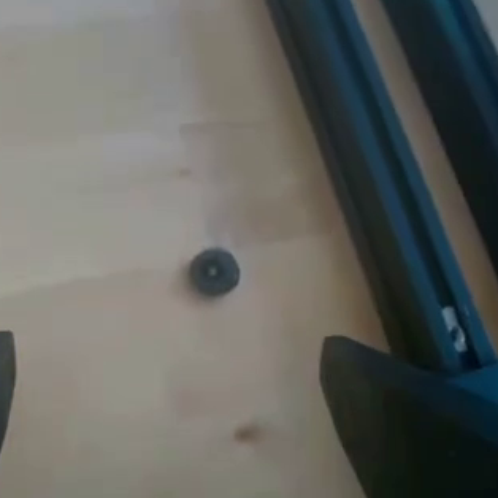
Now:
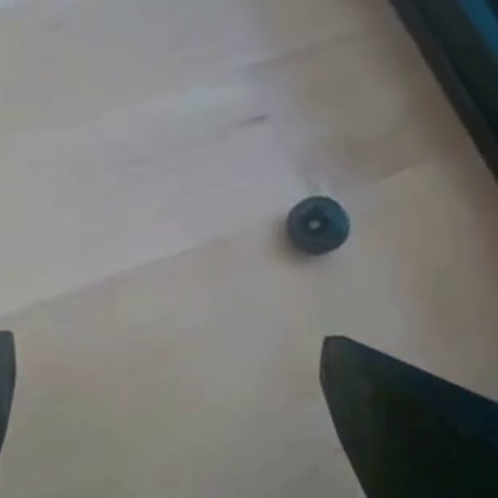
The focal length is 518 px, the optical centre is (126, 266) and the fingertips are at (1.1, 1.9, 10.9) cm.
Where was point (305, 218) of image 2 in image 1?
[205, 264]
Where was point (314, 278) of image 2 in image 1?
[207, 317]
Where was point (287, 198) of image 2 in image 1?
[194, 245]
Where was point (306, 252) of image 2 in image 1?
[204, 294]
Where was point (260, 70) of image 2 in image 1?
[190, 131]
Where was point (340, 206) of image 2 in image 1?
[234, 259]
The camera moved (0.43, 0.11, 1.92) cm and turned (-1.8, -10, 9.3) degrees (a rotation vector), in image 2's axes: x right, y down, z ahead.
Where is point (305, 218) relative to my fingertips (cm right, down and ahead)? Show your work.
Same point in image 1: (205, 264)
Lens distortion: small
With the camera's turn undone = (205, 264) rotated by (1.8, 10, -9.3) degrees = (298, 226)
Disparity in y = 226 - 218 = 8 px, too small to triangulate
Estimated depth ≈ 14.4 cm
Right of the camera = (x - centre x) × depth / focal length = (305 - 126) × 14.4 / 518 = 5.0 cm
Down from the camera = (y - centre y) × depth / focal length = (218 - 266) × 14.4 / 518 = -1.3 cm
From the fingertips = (right, down, depth) - fingertips = (5.0, -1.3, 14.4) - (1.1, 1.9, 10.9) = (3.9, -3.2, 3.5) cm
Between the fingers? no
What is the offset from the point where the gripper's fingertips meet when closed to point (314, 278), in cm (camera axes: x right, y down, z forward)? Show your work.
Same point in image 1: (207, 317)
Lens distortion: small
With the camera's turn undone = (207, 317) rotated by (1.8, 10, -9.3) degrees = (309, 281)
Disparity in x = 309 - 314 = -5 px, too small to triangulate
Estimated depth ≈ 14.7 cm
Right of the camera = (x - centre x) × depth / focal length = (314 - 126) × 14.7 / 518 = 5.3 cm
Down from the camera = (y - centre y) × depth / focal length = (278 - 266) × 14.7 / 518 = 0.3 cm
From the fingertips = (right, down, depth) - fingertips = (5.3, 0.3, 14.7) - (1.1, 1.9, 10.9) = (4.2, -1.6, 3.8) cm
Between the fingers? no
